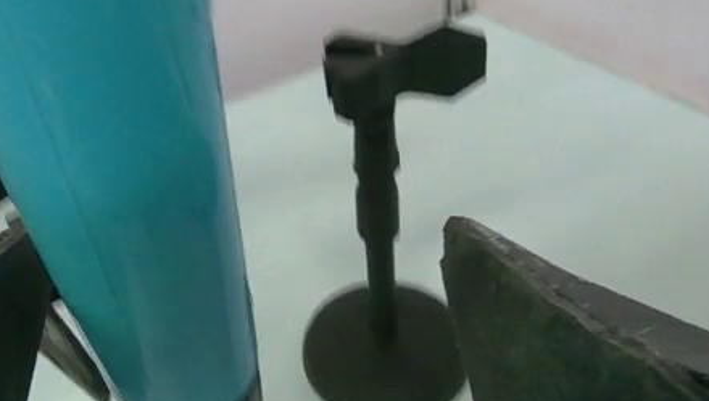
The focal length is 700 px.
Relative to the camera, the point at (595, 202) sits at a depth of 59.5 centimeters.
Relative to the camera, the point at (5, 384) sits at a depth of 11.5 centimeters.
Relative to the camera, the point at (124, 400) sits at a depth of 13.2 centimeters.
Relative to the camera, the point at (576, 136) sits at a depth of 67.0 centimeters.
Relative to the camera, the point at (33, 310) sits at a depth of 12.8 centimeters.
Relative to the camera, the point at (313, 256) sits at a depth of 56.0 centimeters.
